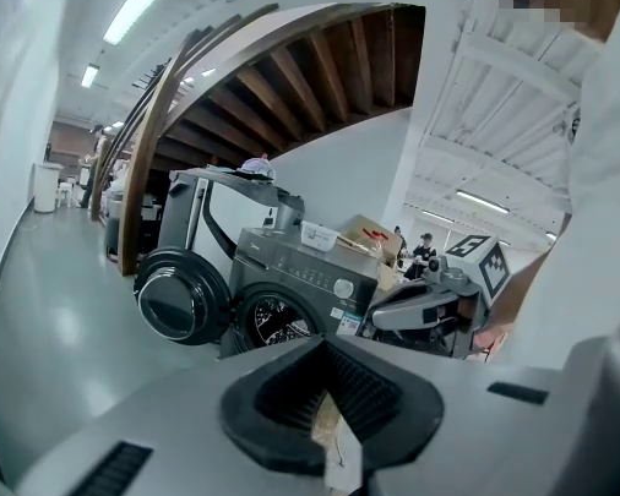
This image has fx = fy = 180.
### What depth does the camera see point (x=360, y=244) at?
Close to 1.41m.

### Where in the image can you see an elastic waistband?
No elastic waistband in view, so I can't say.

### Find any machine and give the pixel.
(x=293, y=296)

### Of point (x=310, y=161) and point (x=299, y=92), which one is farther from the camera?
I think point (x=310, y=161).

